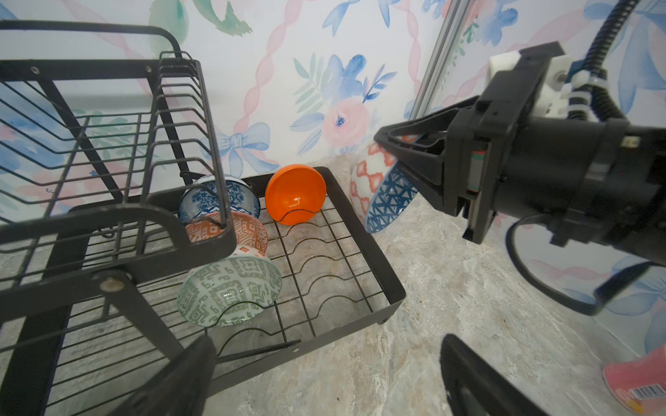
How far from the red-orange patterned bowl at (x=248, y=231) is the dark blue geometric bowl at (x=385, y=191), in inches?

7.8 in.

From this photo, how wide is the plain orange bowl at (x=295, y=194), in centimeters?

11.4 cm.

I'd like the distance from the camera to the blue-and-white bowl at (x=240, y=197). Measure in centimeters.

36.4 cm.

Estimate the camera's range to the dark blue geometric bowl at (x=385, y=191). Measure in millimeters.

205 mm.

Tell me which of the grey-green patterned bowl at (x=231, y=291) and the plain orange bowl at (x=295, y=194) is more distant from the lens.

The plain orange bowl.

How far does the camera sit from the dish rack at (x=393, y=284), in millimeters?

331 mm.

